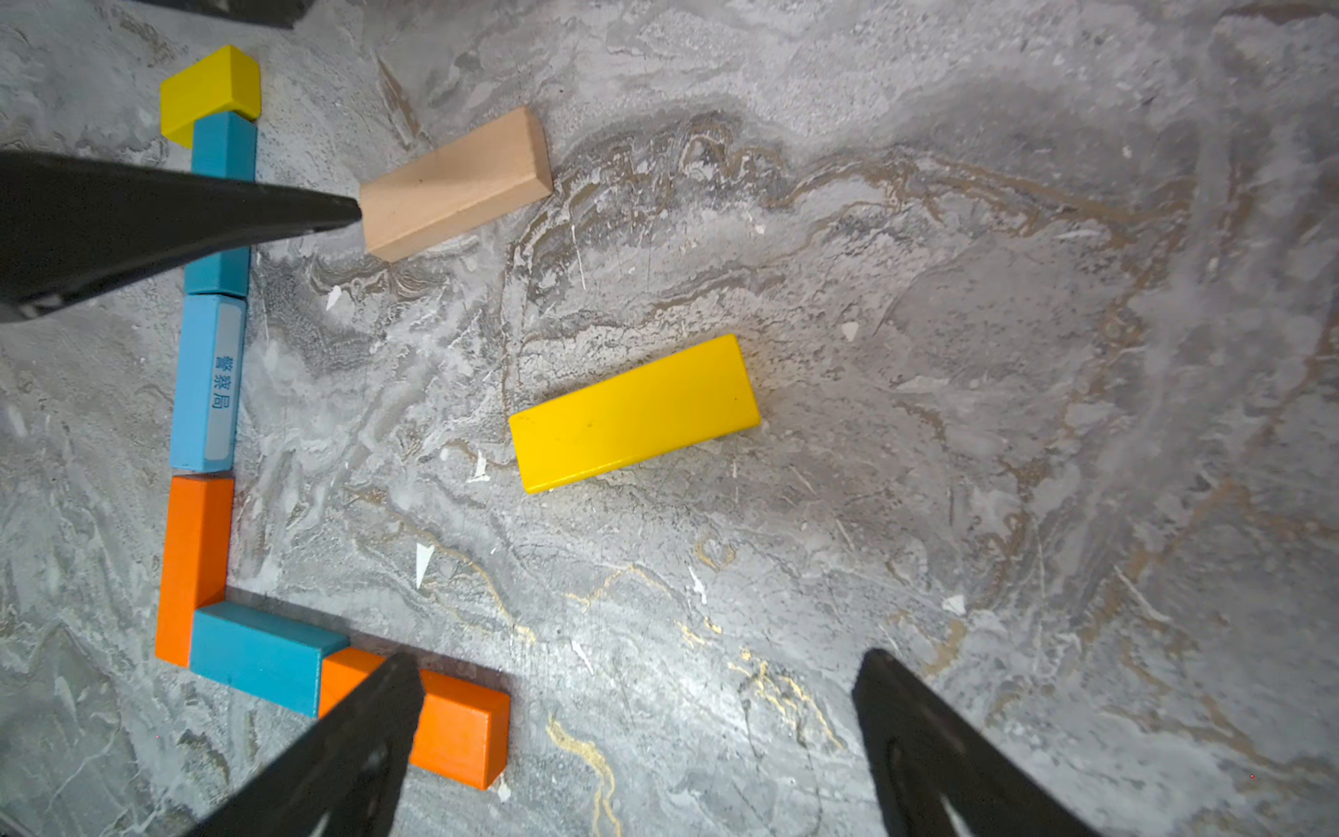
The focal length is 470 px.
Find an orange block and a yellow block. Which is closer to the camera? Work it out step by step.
Orange block: at (202, 495), depth ≈ 24.1 cm
Yellow block: at (681, 399), depth ≈ 16.2 cm
Depths: 16.2 < 24.1
Closer: yellow block
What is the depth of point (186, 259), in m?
0.12
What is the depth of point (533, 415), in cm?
18.0
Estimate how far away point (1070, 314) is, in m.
0.14
